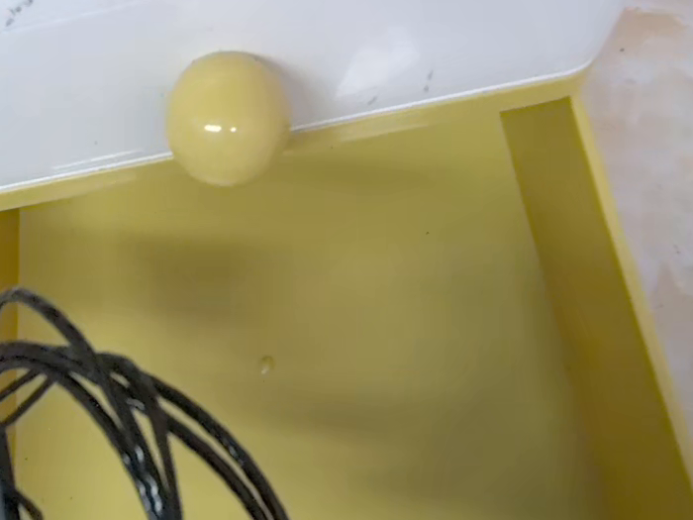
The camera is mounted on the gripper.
the surface at <380, 243> distance to camera: 251 millimeters
the surface at <323, 509> / the surface at <420, 80> distance: 128 millimeters
straight-line distance the surface at <311, 269> to the surface at <327, 258>: 7 millimeters
the surface at <323, 509> camera distance: 223 millimeters
farther one between the surface at <311, 269> and the surface at <420, 80>: the surface at <311, 269>
